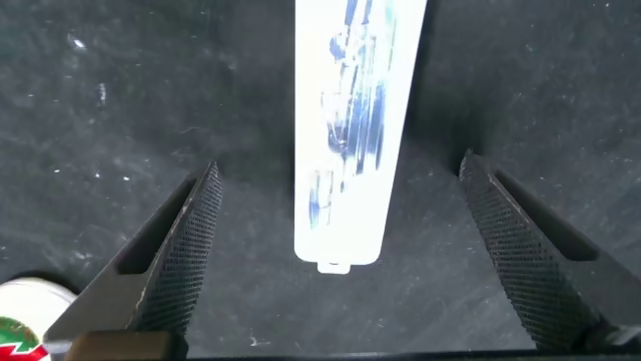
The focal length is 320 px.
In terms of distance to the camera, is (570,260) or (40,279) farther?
(40,279)

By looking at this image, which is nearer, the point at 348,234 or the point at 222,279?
the point at 348,234

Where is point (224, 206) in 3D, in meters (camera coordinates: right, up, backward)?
(-0.037, -0.011, -0.134)

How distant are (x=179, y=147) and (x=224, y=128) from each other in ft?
0.066

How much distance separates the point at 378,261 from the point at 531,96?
86mm

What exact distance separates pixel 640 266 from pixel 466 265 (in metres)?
0.074

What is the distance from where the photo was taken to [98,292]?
0.072 m

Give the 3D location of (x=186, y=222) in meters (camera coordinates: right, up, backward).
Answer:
(-0.037, -0.012, -0.093)

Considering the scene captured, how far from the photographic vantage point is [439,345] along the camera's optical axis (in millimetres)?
174

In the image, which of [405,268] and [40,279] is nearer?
[405,268]

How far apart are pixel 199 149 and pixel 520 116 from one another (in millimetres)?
114

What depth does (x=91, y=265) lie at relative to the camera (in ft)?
0.525

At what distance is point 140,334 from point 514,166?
12.6 centimetres

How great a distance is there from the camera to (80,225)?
146 mm

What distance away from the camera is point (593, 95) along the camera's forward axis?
10.4cm

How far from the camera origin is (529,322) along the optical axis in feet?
0.265

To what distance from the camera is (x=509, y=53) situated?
0.099 metres

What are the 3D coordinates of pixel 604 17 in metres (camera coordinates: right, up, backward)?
(0.084, 0.047, -0.093)

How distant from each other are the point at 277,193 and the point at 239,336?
0.334ft

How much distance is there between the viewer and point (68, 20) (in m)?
0.101

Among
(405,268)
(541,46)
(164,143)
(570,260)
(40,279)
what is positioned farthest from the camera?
(40,279)

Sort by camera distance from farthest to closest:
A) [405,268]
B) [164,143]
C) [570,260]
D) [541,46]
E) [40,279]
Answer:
1. [40,279]
2. [405,268]
3. [164,143]
4. [541,46]
5. [570,260]

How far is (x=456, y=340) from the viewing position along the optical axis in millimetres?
170
